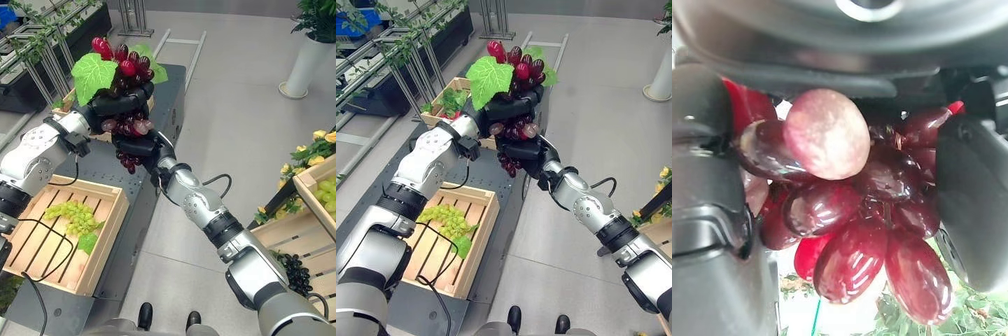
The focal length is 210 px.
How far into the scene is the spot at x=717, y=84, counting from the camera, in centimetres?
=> 7.3
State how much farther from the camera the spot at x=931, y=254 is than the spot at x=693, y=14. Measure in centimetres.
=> 3.0
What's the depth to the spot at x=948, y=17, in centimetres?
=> 3.6
